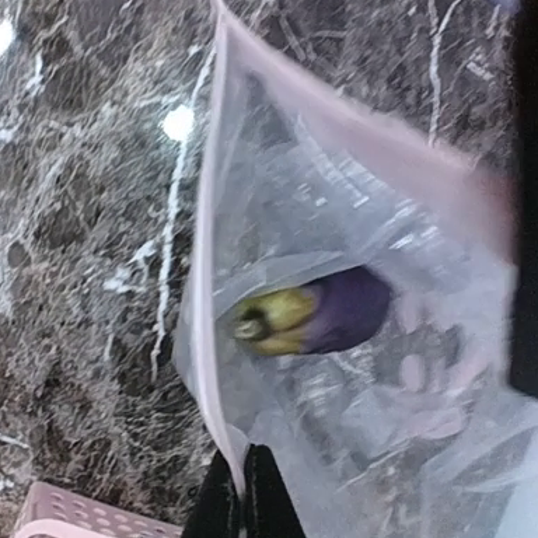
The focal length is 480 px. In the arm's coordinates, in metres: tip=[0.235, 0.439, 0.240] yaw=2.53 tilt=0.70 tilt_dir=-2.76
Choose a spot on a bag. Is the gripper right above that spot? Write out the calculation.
Bag: pixel (405, 446)
Going straight down, the gripper lands at: (99, 342)
Gap right in the image ≈ 0.258 m
Gap up in the image ≈ -0.111 m
Image right, in the arm's axes = (cos(yaw), sin(yaw)) = (cos(2.53), sin(2.53)) = (-0.819, 0.574)
Image up, in the arm's axes = (-sin(yaw), cos(yaw)) = (-0.574, -0.819)
Move = gap right × image right + gap up × image up = 0.258 × (-0.819, 0.574) + (-0.111) × (-0.574, -0.819) = (-0.148, 0.239) m
New position = tip + move = (0.235, 0.439) + (-0.148, 0.239) = (0.087, 0.678) m
Length of the move = √((-0.148)² + 0.239²) = 0.281 m
Lined up (within 0.02 m)? 0.281 ≥ 0.02, so no
